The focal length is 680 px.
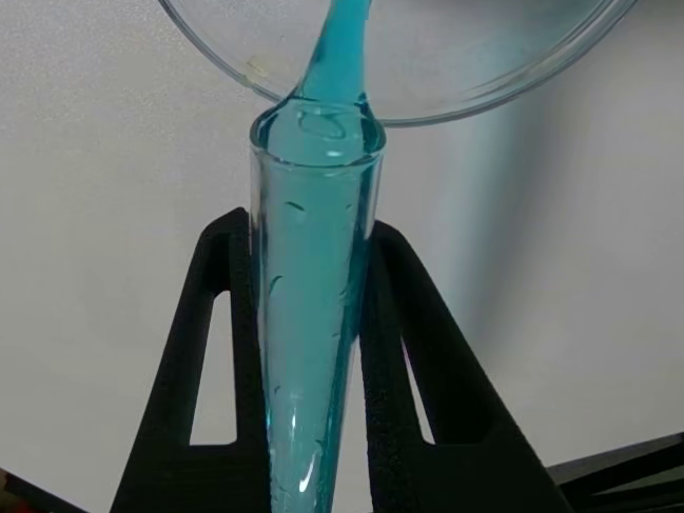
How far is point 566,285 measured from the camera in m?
0.219

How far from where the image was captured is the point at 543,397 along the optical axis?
26.1 cm

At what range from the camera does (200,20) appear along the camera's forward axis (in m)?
0.132

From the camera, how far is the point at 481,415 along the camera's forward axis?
0.089 meters

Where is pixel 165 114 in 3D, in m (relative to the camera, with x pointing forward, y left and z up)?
(0.194, 0.052, 0.042)

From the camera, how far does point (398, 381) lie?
0.311 ft

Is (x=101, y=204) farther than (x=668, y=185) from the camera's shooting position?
Yes

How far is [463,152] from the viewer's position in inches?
7.48

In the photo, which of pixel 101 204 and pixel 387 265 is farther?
pixel 101 204

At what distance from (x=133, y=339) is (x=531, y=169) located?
0.176 m

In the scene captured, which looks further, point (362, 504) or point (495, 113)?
point (362, 504)

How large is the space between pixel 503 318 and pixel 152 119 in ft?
0.428

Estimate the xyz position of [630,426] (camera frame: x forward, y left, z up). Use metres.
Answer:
(0.265, -0.104, -0.062)

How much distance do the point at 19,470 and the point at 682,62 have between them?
1.375 feet

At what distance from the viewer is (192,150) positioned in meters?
0.203

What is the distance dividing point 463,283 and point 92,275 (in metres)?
0.138

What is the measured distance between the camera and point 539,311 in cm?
22.9

